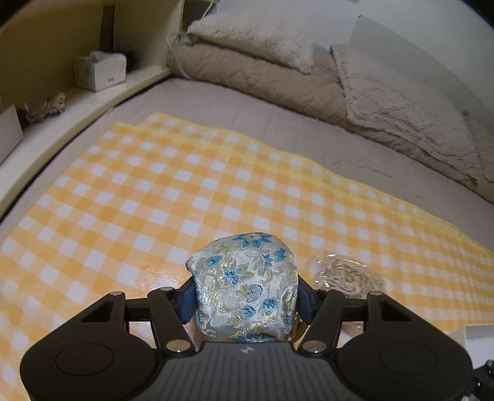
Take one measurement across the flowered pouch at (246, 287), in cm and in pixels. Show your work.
True size ≈ 5.5 cm
Edge pixels: (196, 291), (297, 284)
Apparent size = √((297 − 196)² + (291 − 284)²) = 101 px
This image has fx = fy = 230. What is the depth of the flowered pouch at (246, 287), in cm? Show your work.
Depth = focal length × true size ÷ apparent size = 230 × 5.5 ÷ 101 = 12.5 cm
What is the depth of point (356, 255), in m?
0.288
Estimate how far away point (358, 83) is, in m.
0.532
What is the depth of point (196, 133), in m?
0.363
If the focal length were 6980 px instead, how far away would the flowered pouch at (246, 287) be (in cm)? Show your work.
Depth = focal length × true size ÷ apparent size = 6980 × 5.5 ÷ 101 = 380.1 cm
